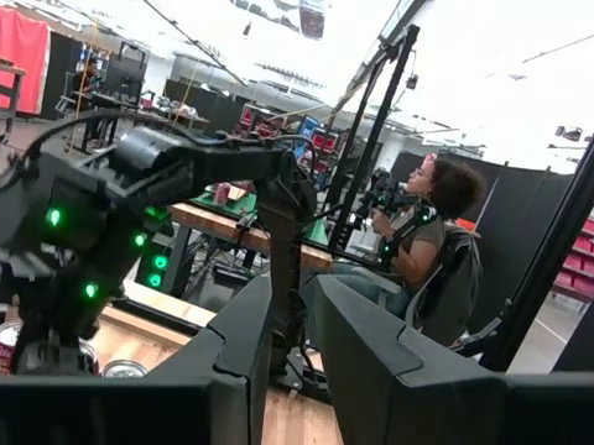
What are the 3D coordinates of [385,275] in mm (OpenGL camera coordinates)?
(423, -256, -1995)

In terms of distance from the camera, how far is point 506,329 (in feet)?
2.323

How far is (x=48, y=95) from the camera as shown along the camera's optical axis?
17.111ft

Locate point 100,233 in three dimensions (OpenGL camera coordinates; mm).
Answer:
(-163, -9, -319)

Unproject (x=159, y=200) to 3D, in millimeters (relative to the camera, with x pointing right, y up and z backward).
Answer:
(-122, 19, -343)

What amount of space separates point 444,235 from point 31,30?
5548mm

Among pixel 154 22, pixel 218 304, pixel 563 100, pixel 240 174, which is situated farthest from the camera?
pixel 154 22

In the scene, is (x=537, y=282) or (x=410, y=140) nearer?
(x=537, y=282)

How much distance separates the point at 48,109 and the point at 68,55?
0.787 m

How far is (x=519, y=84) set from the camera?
472.3cm

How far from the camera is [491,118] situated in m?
4.991

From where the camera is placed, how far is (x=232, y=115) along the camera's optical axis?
5.460 m

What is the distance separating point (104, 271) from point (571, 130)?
5.369 metres

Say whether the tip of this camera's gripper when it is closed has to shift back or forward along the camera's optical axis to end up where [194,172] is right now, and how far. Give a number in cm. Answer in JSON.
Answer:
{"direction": "forward", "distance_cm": 25.4}

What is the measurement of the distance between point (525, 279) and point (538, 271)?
25 mm

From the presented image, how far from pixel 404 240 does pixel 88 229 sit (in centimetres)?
178.3

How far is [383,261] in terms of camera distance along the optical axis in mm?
1928

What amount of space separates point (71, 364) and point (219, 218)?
1.564 m

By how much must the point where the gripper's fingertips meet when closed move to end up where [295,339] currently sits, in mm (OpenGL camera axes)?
(-5, -194, -623)

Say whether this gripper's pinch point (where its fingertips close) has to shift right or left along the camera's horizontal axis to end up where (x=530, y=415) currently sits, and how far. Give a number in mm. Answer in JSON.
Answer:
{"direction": "right", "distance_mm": 21}

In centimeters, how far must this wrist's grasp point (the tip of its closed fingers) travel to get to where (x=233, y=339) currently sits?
4.3

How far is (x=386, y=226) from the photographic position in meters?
2.009

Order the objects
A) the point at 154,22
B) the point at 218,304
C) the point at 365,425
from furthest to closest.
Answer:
1. the point at 154,22
2. the point at 218,304
3. the point at 365,425

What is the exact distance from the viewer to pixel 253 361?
0.062 meters

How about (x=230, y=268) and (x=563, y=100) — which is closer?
(x=230, y=268)

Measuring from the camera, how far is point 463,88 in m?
5.036

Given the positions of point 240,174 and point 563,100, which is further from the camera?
point 563,100
